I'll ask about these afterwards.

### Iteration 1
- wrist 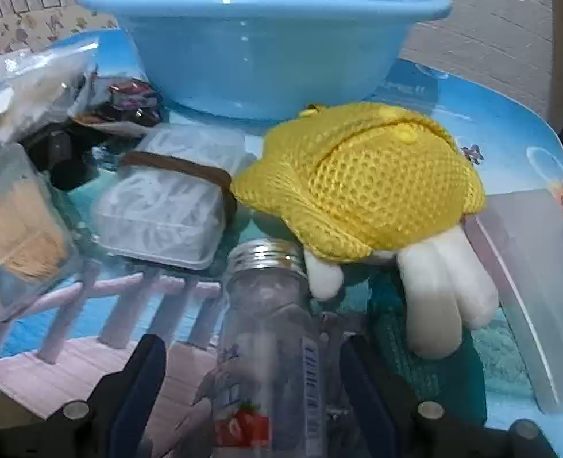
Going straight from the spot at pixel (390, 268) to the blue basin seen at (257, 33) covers 11.1 cm.
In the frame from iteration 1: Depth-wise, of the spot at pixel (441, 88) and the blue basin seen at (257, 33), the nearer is the blue basin seen at (257, 33).
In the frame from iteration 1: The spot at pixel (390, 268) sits 14.3 cm from the camera.

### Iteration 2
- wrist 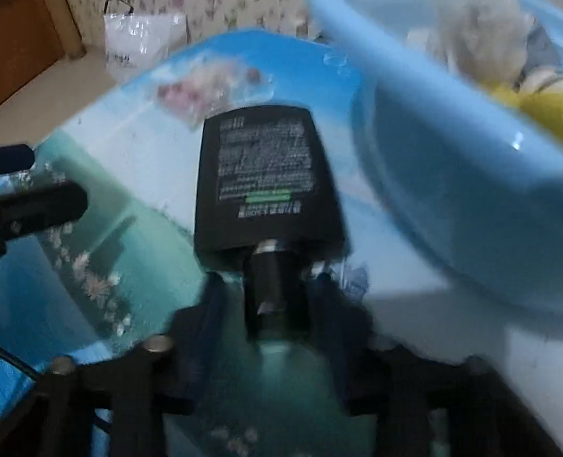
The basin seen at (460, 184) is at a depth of 8.0 cm.
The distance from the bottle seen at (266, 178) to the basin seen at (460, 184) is 7.7 cm.
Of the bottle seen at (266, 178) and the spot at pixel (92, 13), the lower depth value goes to the bottle seen at (266, 178).
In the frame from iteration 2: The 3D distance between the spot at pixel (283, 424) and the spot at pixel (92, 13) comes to 185.5 cm.

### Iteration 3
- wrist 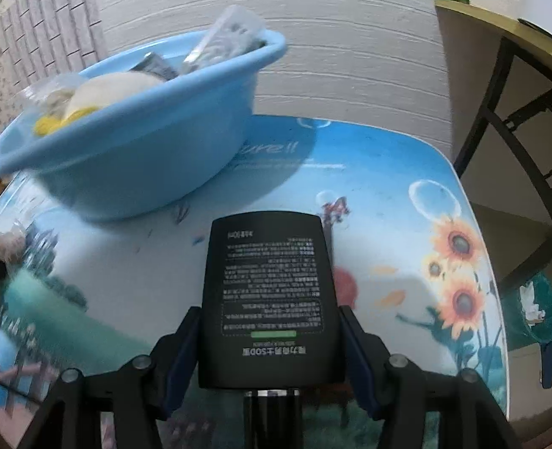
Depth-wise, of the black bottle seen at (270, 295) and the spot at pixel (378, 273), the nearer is the black bottle seen at (270, 295).
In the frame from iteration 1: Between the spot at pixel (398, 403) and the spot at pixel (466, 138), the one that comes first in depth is the spot at pixel (398, 403).
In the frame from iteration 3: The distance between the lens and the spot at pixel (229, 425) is 8.7 cm.
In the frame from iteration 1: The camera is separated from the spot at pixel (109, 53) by 27.2 cm.
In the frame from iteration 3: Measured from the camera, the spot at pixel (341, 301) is 12.7 cm away.
